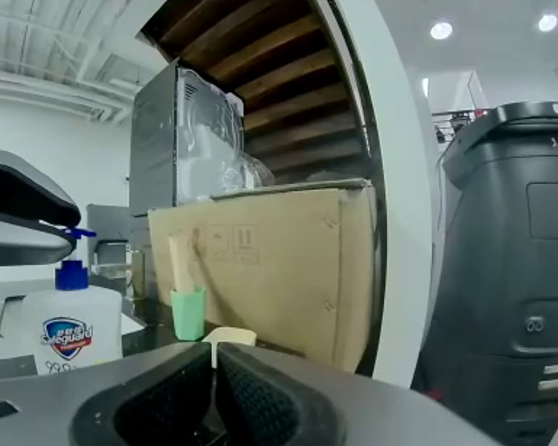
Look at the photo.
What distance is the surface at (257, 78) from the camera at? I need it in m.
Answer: Around 1.71 m.
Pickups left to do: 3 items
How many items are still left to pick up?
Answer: 3 items
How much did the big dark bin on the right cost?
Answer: Can't tell from the photo.
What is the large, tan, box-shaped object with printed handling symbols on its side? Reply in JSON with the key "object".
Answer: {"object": "cardboard box"}
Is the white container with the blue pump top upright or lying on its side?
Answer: It is standing upright.
